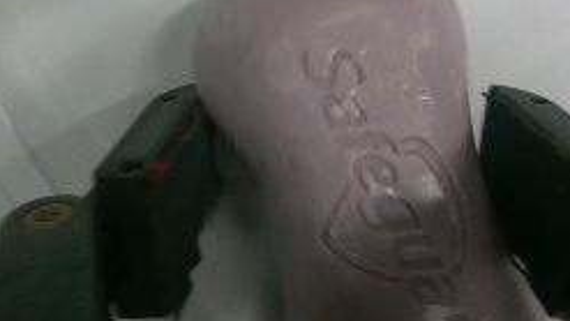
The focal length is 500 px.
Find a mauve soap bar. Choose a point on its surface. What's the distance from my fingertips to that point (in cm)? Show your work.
Where the fingertips would meet: pixel (347, 135), depth: about 11.2 cm
Mauve soap bar: pixel (331, 51), depth: about 7.8 cm
Ahead = object depth - fingertip depth = 7.8 - 11.2 = -3.4 cm
Right of the fingertips: about -0.6 cm
Down from the fingertips: about -1.5 cm
Distance = sqrt(ahead^2 + right^2 + down^2) = sqrt((-3.4)^2 + (-0.6)^2 + (-1.5)^2) = 3.8 cm
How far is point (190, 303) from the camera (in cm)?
10.5
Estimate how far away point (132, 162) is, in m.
0.07
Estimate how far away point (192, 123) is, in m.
0.08
